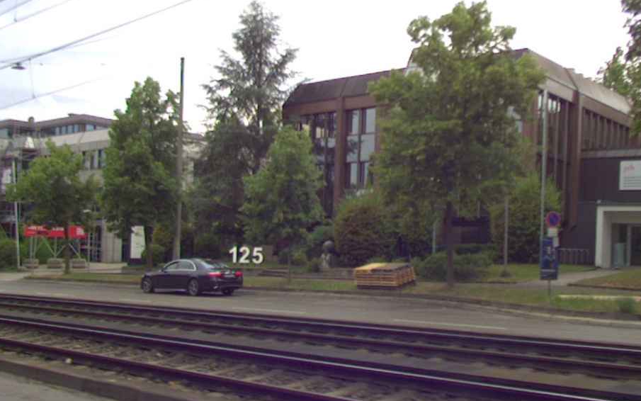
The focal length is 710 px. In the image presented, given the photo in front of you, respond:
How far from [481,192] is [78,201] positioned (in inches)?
1087

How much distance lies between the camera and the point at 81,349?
37.3 ft

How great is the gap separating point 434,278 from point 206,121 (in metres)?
21.6

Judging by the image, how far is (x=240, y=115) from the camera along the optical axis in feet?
154

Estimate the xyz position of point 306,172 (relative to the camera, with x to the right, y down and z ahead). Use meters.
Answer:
(-0.57, -1.11, 29.64)

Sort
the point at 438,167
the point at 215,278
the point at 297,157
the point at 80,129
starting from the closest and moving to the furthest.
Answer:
the point at 438,167 → the point at 215,278 → the point at 297,157 → the point at 80,129

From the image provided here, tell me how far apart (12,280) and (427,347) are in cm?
4514

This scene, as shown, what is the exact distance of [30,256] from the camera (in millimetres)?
54736

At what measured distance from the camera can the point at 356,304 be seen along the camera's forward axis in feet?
83.9

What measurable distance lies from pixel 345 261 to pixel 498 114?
46.8 feet

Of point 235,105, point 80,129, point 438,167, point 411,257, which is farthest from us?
point 80,129

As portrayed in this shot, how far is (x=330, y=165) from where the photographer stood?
44403 millimetres

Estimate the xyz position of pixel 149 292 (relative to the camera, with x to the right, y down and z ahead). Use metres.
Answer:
(-7.37, 3.89, 30.52)

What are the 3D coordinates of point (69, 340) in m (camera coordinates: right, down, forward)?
(-4.34, 2.35, 12.20)

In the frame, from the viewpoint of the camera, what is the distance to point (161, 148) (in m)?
36.5

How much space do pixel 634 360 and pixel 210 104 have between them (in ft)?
132

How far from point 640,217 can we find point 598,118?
29.1 ft

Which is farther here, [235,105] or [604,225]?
[235,105]

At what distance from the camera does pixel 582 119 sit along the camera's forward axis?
133 feet

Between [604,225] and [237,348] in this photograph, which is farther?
[604,225]

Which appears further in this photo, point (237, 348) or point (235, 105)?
point (235, 105)

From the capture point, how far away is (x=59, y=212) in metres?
41.2

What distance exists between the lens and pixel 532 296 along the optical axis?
68.9 feet
